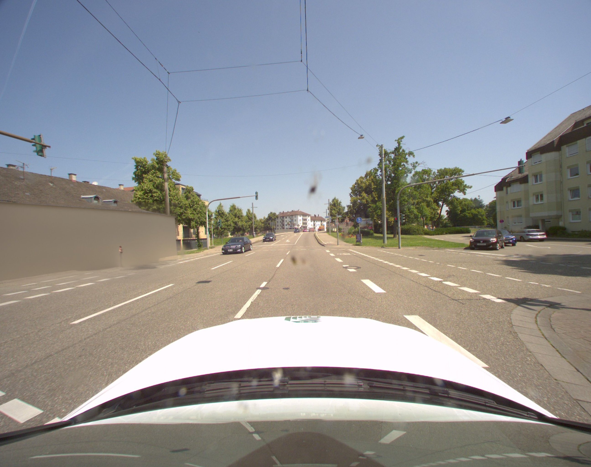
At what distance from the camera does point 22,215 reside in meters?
21.9

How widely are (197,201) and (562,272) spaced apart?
117 feet

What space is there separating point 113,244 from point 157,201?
44.8 feet

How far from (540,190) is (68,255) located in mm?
60586

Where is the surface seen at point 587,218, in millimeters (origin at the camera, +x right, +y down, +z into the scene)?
(33969, -1651, 26069)

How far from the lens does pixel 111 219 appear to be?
1211 inches

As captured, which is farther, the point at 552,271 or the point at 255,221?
the point at 255,221

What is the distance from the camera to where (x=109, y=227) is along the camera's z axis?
99.6ft

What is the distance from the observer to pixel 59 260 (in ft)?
81.1

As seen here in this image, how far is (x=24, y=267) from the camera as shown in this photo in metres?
21.9

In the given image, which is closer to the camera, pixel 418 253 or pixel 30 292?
pixel 30 292

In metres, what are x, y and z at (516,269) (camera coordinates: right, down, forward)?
(8.17, 1.40, 8.32)

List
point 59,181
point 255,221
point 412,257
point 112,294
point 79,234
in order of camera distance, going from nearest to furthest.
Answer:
1. point 112,294
2. point 412,257
3. point 79,234
4. point 59,181
5. point 255,221

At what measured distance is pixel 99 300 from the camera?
580 cm

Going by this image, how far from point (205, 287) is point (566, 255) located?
1837 centimetres

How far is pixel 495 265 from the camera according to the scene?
9.36 meters

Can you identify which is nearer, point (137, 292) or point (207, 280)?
point (137, 292)

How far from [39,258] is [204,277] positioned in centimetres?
2754

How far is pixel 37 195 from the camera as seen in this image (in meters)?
24.4

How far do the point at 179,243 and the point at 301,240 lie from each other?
25869 mm

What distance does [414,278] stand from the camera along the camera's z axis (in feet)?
23.7

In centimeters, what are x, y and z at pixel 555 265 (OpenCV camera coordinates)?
(1042, 133, 901)

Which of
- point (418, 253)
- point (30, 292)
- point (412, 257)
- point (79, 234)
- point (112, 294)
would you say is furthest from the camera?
point (79, 234)
